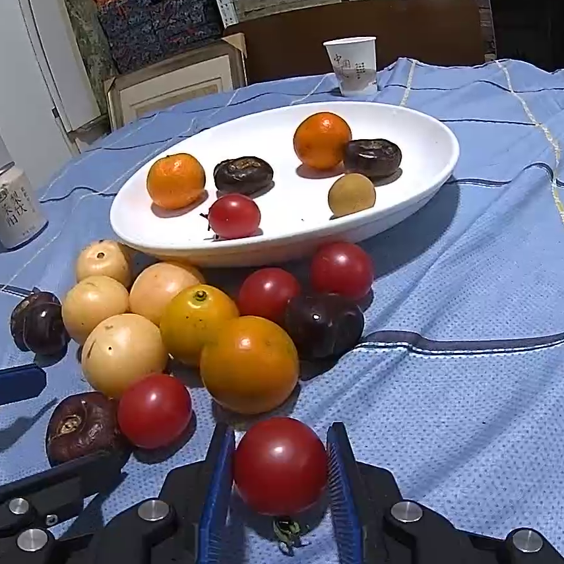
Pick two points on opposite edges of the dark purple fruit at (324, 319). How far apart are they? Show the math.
True span ~ 2.7 cm
Opposite edges: (324, 294), (324, 359)
Span in pixels = 359 - 294 = 65 px
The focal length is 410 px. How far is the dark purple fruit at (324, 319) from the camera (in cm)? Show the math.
Depth = focal length * true span / span in pixels = 410 * 2.7 / 65 = 17.0 cm
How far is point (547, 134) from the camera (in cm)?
27.7
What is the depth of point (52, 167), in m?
1.327
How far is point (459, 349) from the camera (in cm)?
16.1
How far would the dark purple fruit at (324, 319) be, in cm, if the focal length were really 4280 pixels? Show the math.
Depth = focal length * true span / span in pixels = 4280 * 2.7 / 65 = 177.8 cm
